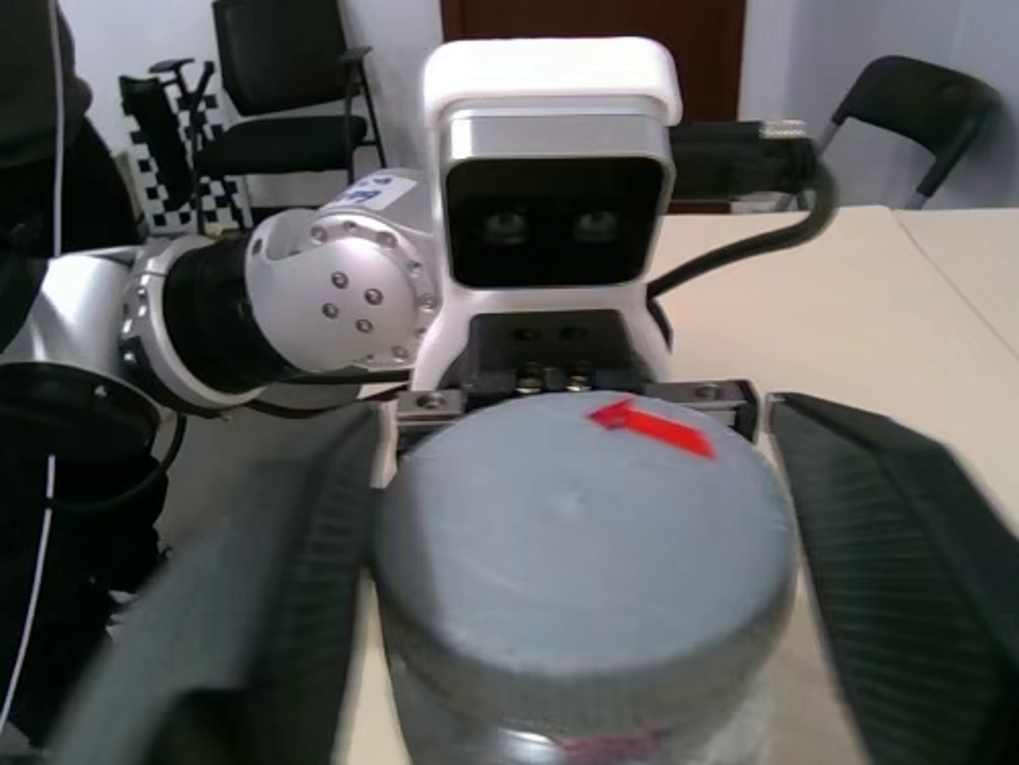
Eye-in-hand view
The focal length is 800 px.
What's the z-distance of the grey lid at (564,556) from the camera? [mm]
Close to 82 millimeters.
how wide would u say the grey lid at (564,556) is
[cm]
That'd be about 4.4 centimeters.
